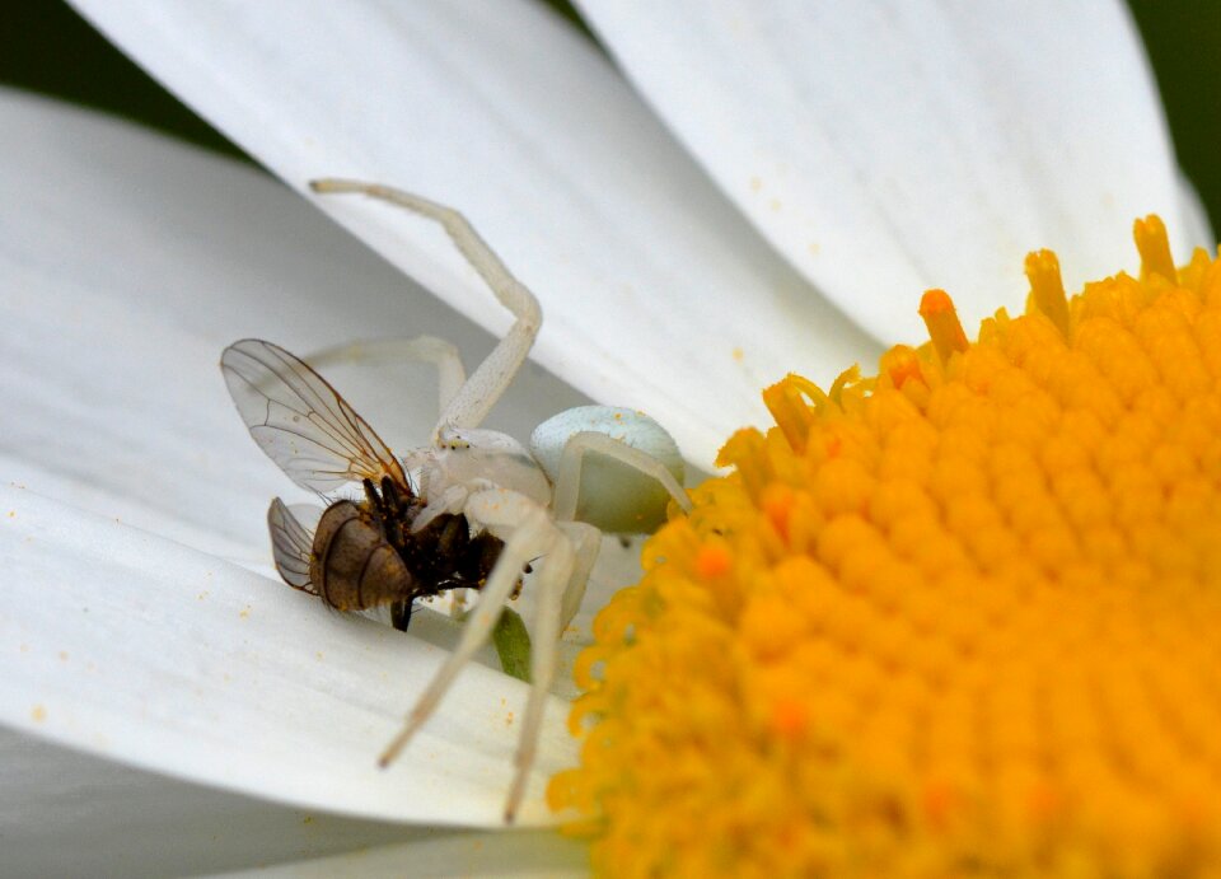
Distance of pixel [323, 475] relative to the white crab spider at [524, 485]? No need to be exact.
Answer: 4 mm.
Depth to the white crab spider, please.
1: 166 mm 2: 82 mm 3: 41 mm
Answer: 3
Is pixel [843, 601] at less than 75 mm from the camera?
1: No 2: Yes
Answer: 2
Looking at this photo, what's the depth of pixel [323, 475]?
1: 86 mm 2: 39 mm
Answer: 2
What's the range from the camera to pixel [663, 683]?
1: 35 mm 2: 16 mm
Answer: 1
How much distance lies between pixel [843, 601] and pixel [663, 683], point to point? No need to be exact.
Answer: 3 mm.
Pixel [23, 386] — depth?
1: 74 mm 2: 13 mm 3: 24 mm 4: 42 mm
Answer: 4
